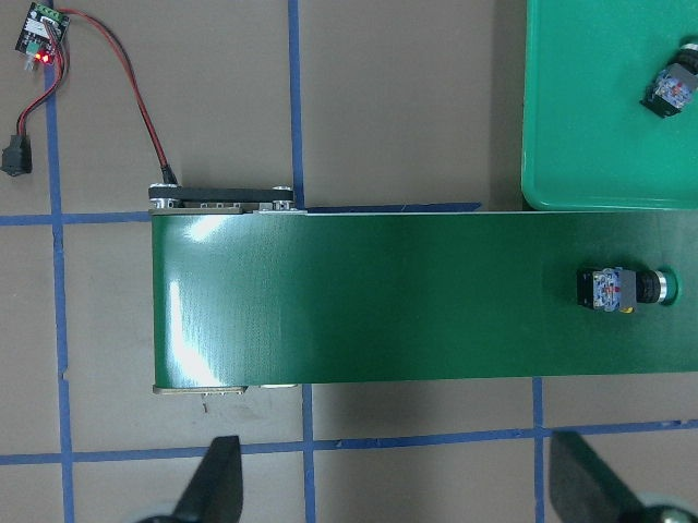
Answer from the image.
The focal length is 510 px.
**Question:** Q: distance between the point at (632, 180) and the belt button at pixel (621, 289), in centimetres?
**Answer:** 15.8 cm

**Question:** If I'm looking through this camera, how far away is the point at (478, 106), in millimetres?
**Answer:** 521 mm

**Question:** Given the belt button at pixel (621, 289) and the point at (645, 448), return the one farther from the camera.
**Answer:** the point at (645, 448)

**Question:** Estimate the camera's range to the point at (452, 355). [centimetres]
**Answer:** 44.7 cm

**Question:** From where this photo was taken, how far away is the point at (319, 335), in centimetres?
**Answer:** 44.2 cm

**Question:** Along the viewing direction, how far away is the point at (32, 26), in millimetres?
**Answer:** 483 mm

